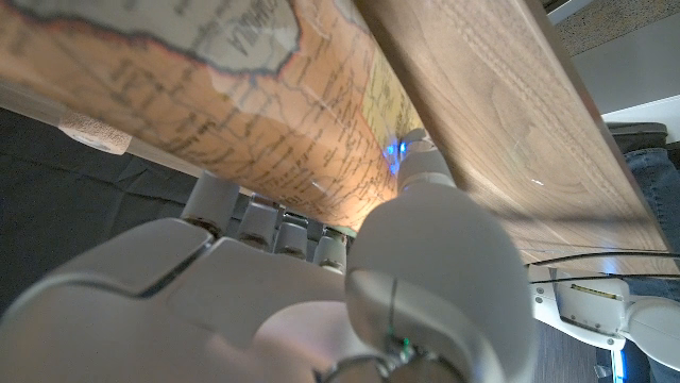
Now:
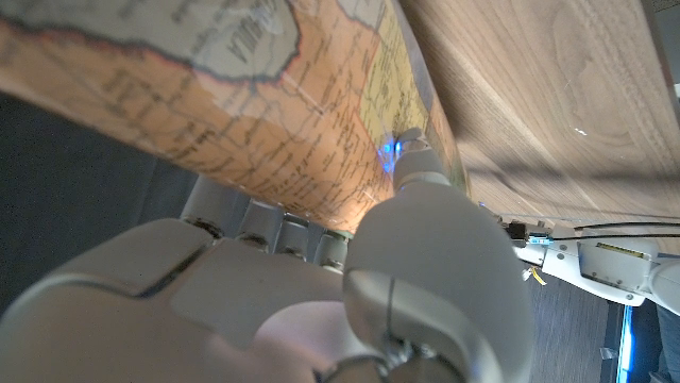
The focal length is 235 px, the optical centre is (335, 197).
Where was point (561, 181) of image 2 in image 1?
[530, 222]
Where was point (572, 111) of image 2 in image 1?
[525, 166]
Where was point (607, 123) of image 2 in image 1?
[560, 176]
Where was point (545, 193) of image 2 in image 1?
[516, 230]
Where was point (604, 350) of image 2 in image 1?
[597, 368]
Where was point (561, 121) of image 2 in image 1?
[517, 174]
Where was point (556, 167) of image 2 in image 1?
[521, 210]
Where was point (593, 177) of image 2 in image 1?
[558, 218]
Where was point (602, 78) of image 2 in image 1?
[548, 140]
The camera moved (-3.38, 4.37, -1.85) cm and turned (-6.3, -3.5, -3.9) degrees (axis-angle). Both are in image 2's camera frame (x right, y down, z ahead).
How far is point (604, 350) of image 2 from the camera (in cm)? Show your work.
Same point in image 1: (597, 368)
Lens distortion: small, but non-square pixels can throw off triangulation
Depth: about 135.8 cm
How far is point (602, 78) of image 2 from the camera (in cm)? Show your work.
Same point in image 1: (548, 140)
Lens distortion: small, but non-square pixels can throw off triangulation
Depth: about 21.7 cm
